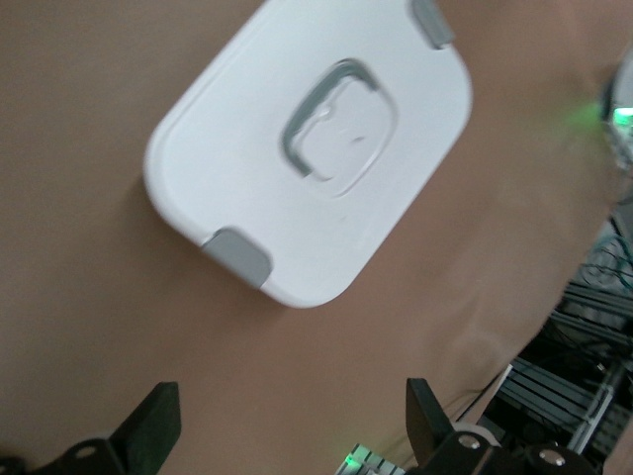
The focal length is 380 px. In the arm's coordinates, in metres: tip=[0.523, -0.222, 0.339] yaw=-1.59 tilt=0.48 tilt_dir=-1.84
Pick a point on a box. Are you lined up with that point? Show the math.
Box: pixel (312, 147)
Spot straight below the gripper: (182, 244)
Offset right in the picture ≈ 0.104 m
Offset up in the picture ≈ 0.108 m
Picture right, in the arm's axes = (cos(yaw), sin(yaw)) = (cos(-1.59), sin(-1.59)) = (-0.019, -1.000)
Picture up, in the arm's axes = (-sin(yaw), cos(yaw)) = (1.000, -0.019)
Move = offset right × picture right + offset up × picture up = 0.104 × (-0.019, -1.000) + 0.108 × (1.000, -0.019) = (0.106, -0.106) m
New position = tip + move = (0.523, -0.222) + (0.106, -0.106) = (0.629, -0.328) m
Length of the move = √(0.106² + (-0.106)²) = 0.150 m
Lined up (within 0.02 m)? 0.150 ≥ 0.02, so no
